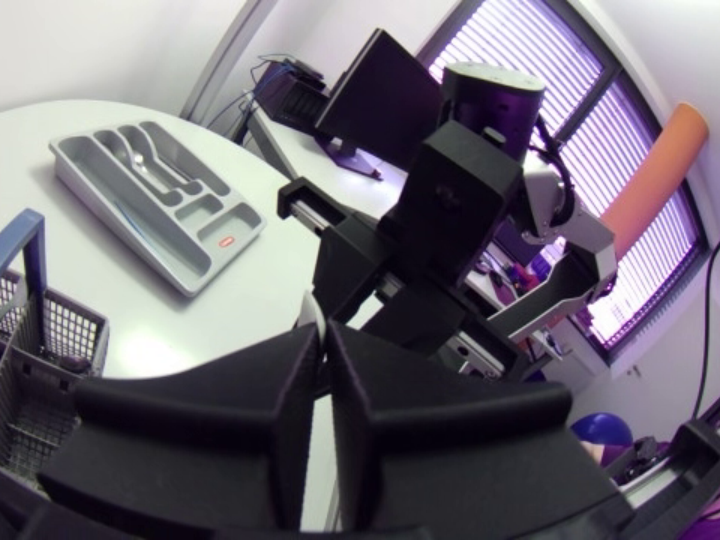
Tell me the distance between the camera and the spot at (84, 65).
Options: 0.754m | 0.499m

0.499m

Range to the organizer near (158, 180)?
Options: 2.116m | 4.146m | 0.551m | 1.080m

0.551m

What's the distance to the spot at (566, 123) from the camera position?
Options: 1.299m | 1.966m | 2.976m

1.966m

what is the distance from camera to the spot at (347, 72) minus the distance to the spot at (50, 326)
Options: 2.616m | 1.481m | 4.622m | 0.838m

0.838m

